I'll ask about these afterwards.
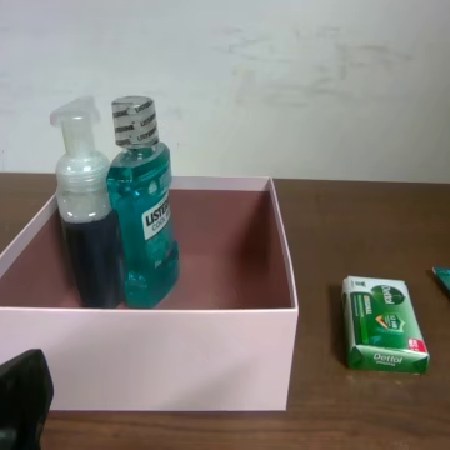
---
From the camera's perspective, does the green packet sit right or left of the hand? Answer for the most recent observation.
right

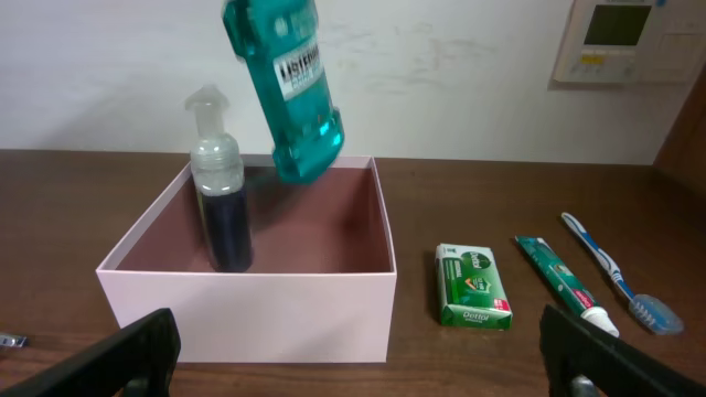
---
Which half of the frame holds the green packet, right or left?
right

